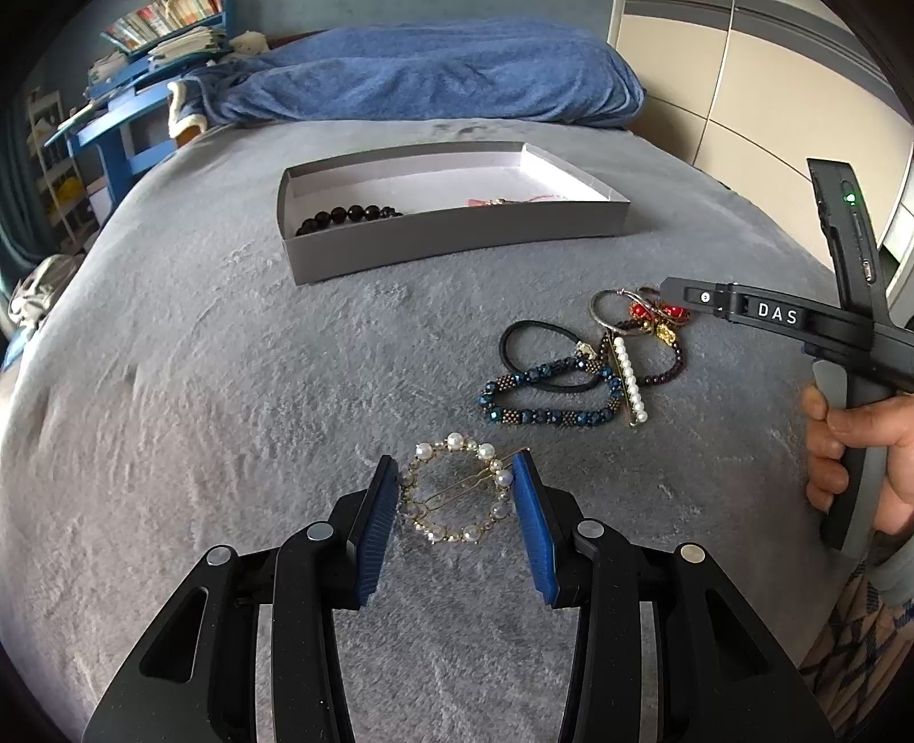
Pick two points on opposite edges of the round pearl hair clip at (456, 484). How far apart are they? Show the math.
Real span ≈ 4.1 cm
Edge pixels: (456, 432), (456, 542)
Span in the image = 542 − 432 = 110 px
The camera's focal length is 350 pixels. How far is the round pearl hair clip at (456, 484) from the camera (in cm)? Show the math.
Distance from the camera = focal length × real span / span in the image = 350 × 4.1 / 110 = 13.0 cm
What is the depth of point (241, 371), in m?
0.16
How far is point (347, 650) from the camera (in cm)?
8.9
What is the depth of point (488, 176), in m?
0.35
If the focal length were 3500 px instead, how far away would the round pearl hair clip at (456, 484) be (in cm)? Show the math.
Distance from the camera = focal length × real span / span in the image = 3500 × 4.1 / 110 = 130.5 cm
